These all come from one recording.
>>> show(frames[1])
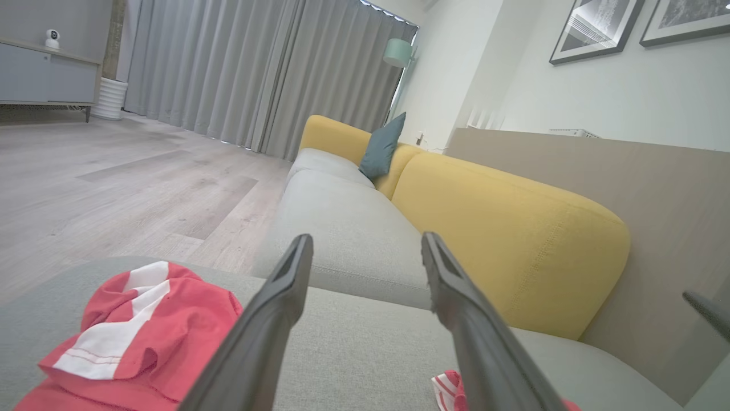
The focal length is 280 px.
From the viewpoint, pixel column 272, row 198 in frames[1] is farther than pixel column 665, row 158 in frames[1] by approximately 4.2 ft.
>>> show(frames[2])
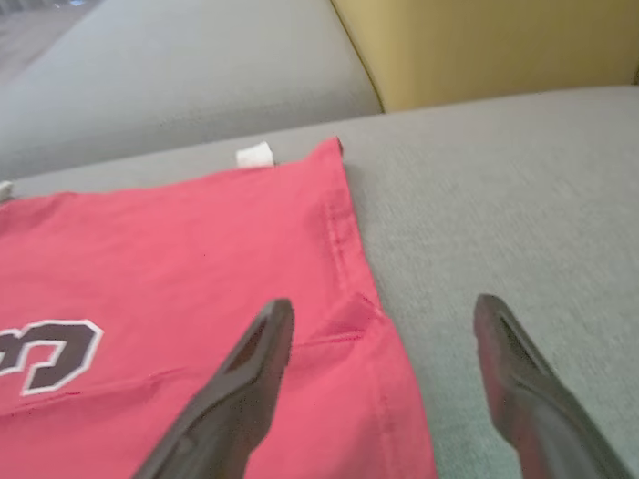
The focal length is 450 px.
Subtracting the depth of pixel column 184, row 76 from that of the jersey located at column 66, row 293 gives -1.2 ft.
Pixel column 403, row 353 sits 0.5 ft from the camera.
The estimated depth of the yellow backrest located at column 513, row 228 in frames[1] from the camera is 2.4 ft.
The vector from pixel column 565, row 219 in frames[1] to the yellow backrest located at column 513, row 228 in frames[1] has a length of 0.4 ft.
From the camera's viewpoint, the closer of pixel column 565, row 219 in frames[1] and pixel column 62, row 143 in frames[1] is pixel column 565, row 219 in frames[1].
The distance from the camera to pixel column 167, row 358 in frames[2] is 0.7 ft.
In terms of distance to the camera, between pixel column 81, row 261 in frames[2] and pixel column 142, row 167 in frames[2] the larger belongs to pixel column 142, row 167 in frames[2].
